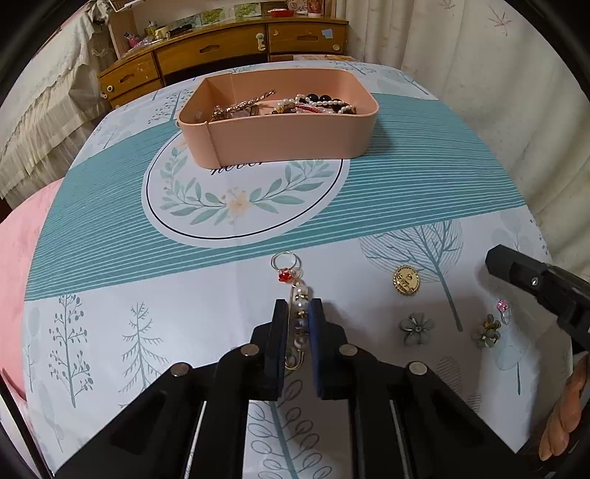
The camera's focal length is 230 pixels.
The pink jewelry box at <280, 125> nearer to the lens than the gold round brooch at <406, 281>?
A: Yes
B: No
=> B
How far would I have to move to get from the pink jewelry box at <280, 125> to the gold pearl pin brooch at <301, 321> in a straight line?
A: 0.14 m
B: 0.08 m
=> A
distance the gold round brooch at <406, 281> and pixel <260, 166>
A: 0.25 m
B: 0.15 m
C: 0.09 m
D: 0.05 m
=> B
